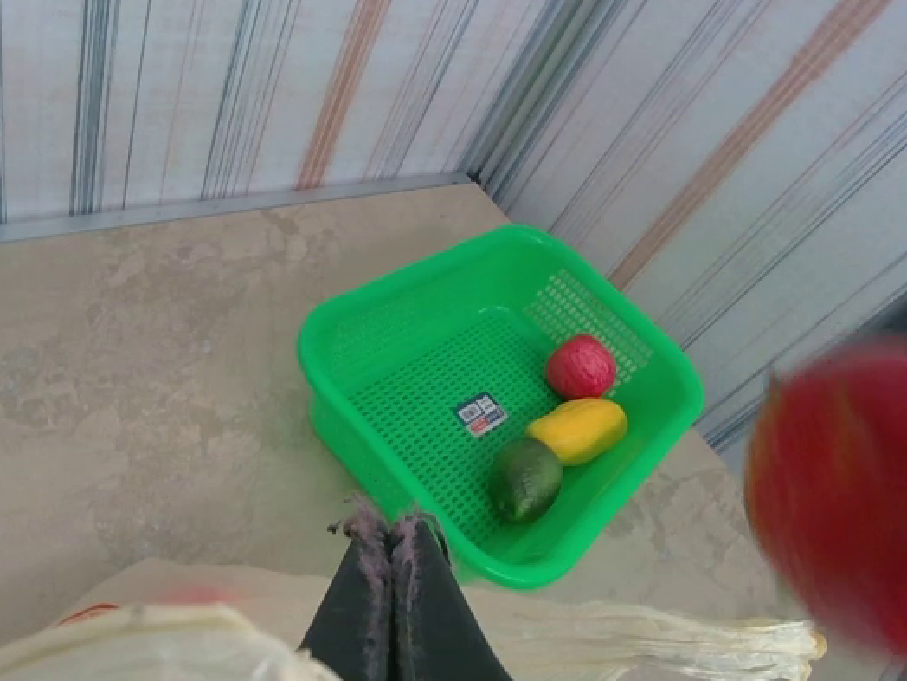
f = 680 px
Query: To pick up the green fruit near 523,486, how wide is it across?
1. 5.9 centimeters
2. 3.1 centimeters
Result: 1. 5.9 centimeters
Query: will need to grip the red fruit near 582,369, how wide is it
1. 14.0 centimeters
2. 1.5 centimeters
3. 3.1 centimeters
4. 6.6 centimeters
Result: 4. 6.6 centimeters
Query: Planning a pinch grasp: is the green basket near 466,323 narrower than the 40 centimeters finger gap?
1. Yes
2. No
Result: 1. Yes
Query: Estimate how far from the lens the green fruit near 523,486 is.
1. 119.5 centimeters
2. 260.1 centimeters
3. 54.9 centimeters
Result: 3. 54.9 centimeters
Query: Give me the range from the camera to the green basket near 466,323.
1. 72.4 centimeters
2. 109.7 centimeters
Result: 1. 72.4 centimeters
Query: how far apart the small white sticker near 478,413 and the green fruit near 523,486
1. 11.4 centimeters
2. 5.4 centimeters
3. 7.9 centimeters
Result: 1. 11.4 centimeters
